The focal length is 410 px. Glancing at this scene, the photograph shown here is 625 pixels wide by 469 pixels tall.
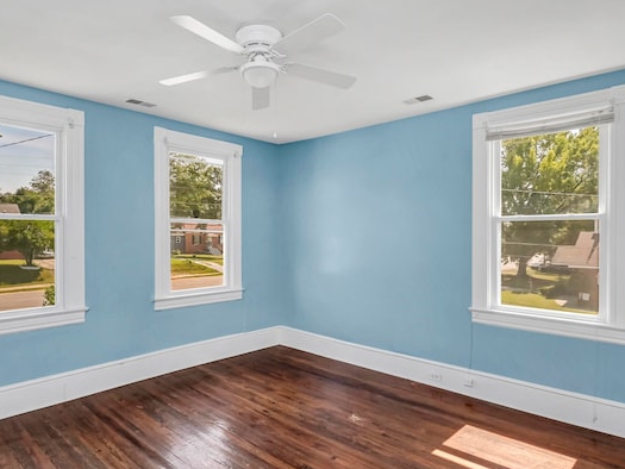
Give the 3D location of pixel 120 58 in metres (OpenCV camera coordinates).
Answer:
(-1.30, -1.19, 2.75)

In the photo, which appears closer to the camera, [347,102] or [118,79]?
[118,79]

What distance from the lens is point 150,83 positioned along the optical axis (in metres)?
3.22

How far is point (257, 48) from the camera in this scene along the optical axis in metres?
2.33

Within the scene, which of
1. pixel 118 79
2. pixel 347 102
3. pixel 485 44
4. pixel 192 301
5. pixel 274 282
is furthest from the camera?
pixel 274 282

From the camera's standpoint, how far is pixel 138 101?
365 cm

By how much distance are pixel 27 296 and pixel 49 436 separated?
3.82 ft

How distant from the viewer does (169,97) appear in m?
3.52

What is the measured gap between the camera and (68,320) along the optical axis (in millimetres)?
3458

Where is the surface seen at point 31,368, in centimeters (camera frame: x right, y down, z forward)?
(-229, 109, 324)

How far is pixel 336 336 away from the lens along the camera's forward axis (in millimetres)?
4811

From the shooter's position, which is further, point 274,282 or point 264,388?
point 274,282

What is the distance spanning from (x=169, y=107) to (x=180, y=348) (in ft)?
8.03

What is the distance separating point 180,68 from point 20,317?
234 centimetres

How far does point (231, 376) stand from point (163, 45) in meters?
3.06

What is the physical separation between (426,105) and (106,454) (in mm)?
3742

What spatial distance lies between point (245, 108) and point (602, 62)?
9.12ft

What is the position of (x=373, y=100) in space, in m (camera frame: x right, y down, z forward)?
(0.53, -1.18, 3.65)

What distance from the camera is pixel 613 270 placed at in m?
3.06

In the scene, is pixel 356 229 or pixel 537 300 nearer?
pixel 537 300

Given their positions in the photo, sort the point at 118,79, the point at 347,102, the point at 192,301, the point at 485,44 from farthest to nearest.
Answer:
the point at 192,301
the point at 347,102
the point at 118,79
the point at 485,44

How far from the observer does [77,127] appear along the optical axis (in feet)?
11.6

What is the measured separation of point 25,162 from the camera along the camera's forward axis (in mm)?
3335
